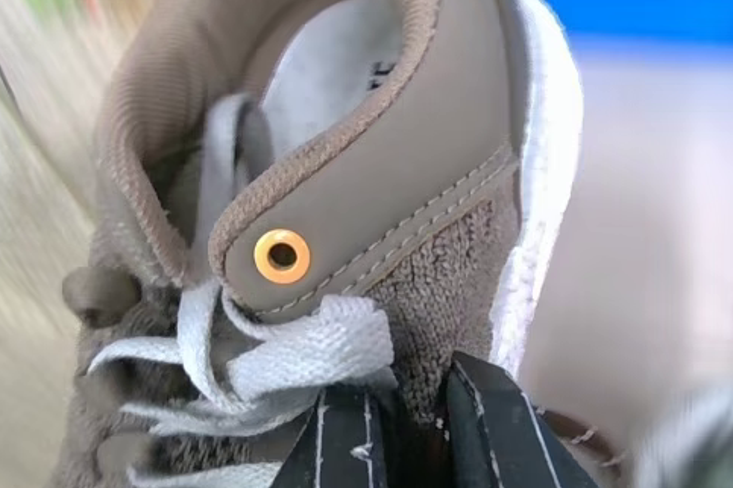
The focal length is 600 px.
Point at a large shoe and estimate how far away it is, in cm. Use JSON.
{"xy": [298, 243], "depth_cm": 8.1}
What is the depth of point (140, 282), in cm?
9.7
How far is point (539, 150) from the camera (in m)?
0.125
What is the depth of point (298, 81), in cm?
12.3
